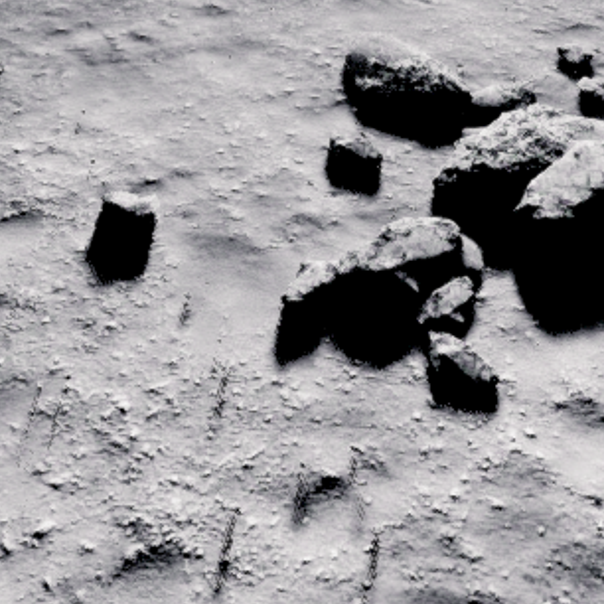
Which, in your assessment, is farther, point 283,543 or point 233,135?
point 233,135

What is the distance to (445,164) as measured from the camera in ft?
23.4

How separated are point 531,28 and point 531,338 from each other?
5.99 m

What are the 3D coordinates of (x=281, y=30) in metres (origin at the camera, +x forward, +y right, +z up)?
(9.50, -0.30, 4.24)

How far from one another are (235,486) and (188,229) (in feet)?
9.54

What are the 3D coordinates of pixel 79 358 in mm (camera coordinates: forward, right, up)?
(6199, -1995, -469)

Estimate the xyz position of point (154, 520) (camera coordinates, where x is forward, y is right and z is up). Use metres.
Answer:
(5.27, -1.09, -1.64)

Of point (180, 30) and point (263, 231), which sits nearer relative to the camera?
point (263, 231)

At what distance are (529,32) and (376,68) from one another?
9.71 feet

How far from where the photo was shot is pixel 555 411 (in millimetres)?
5491

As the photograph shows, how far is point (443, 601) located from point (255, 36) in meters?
7.97

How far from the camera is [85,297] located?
6613 millimetres

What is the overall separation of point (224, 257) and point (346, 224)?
1.37 m

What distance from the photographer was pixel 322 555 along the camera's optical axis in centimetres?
498

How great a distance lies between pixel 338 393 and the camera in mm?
5747

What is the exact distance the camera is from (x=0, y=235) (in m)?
7.20

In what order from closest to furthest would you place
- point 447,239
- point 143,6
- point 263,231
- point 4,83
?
point 447,239, point 263,231, point 4,83, point 143,6

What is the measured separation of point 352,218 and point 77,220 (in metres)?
3.02

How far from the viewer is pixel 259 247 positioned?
6.82 metres

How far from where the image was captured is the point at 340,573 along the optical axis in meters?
4.90

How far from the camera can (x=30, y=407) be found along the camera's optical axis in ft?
19.5

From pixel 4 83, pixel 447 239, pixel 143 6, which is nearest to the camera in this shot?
pixel 447 239
